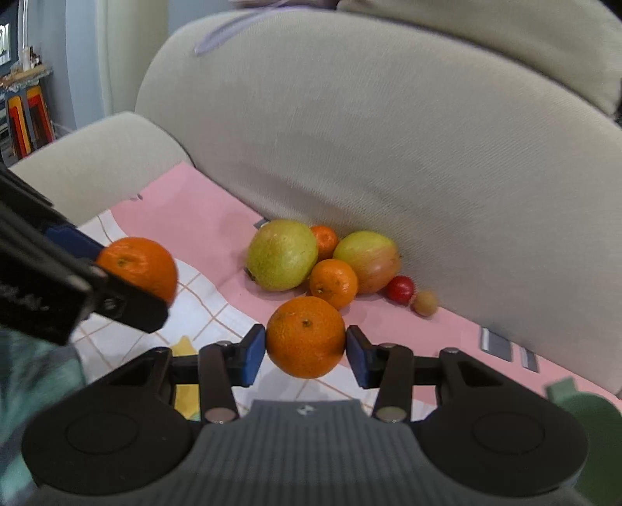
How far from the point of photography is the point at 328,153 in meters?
0.291

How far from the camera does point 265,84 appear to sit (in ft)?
0.977

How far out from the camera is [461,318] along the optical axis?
0.915 feet

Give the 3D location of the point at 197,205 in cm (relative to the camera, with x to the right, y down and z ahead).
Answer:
(-14.3, -7.2, 33.2)

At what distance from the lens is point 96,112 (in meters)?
1.167

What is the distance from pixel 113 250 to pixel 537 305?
14.05 inches

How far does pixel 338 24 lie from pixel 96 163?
14.33 inches

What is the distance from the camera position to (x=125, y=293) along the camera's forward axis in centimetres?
8.8

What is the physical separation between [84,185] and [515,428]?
43.3cm

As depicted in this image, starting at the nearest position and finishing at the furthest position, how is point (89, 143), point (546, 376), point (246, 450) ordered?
point (246, 450) → point (546, 376) → point (89, 143)

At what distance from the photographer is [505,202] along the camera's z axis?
22.9 cm

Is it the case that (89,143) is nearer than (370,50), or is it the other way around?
(370,50)

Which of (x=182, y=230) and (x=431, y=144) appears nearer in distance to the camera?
(x=431, y=144)

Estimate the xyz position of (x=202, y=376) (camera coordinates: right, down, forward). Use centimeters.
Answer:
(-3.1, 3.2, 7.2)

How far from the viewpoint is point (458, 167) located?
240 millimetres

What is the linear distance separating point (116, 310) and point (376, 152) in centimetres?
26.1

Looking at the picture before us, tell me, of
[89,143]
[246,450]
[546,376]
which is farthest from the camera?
[89,143]

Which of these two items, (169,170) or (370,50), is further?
(169,170)

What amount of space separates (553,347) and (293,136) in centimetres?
39.1

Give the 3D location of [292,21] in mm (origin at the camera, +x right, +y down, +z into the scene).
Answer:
(-27, -309, 272)

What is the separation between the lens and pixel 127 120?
380 millimetres

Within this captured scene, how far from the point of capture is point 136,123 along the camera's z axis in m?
0.385

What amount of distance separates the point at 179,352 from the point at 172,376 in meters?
0.129
